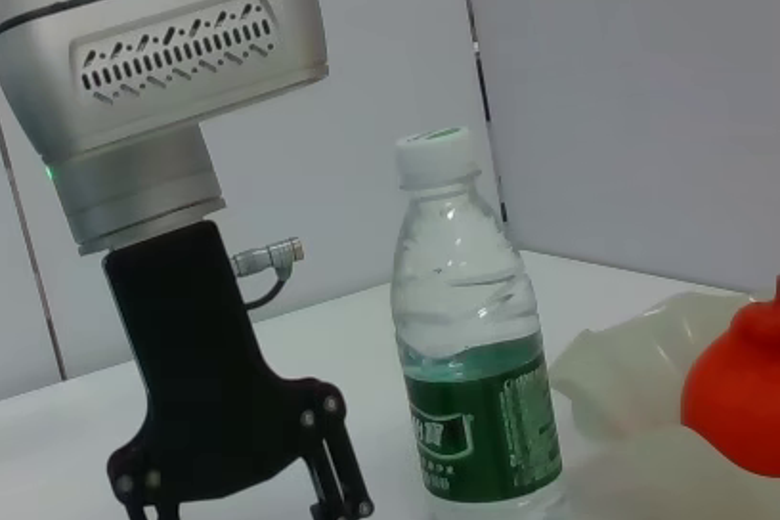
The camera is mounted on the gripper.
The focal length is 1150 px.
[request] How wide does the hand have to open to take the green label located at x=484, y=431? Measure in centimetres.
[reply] roughly 5.6 centimetres
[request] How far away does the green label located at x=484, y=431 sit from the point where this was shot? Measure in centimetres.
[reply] roughly 47.3 centimetres
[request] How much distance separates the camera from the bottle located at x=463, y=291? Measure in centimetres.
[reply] roughly 46.7 centimetres
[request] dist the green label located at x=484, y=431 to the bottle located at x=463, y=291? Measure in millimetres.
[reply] roughly 58 millimetres
